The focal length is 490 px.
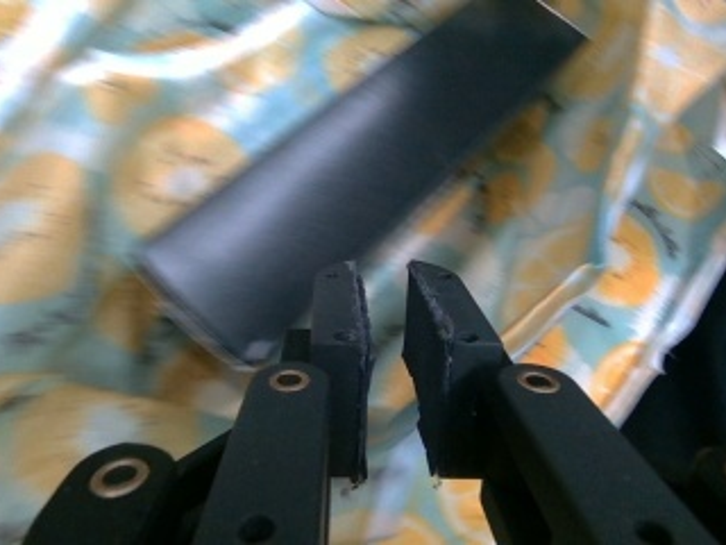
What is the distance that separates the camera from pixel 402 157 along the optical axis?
0.529 feet

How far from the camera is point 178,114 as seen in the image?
0.176 meters

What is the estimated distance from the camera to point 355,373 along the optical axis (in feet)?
0.257

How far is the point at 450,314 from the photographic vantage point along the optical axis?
8.5 cm

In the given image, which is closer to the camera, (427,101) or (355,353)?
(355,353)

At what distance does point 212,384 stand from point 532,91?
0.158 metres

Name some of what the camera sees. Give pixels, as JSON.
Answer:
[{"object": "cloth", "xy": [5, 194]}]

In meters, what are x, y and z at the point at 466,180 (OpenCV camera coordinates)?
(0.047, -0.042, 0.227)

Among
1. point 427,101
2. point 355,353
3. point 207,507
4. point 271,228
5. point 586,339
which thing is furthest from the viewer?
point 586,339

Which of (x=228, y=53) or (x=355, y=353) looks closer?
(x=355, y=353)

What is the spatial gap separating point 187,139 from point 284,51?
5.3cm

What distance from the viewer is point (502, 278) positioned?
198 mm

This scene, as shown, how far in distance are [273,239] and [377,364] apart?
70 millimetres

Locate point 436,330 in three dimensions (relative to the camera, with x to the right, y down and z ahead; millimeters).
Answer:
(12, 10, 82)

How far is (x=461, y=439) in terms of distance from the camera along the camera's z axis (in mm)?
79

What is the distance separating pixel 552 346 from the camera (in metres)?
0.197

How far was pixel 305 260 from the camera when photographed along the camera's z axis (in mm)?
142

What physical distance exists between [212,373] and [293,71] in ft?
0.390
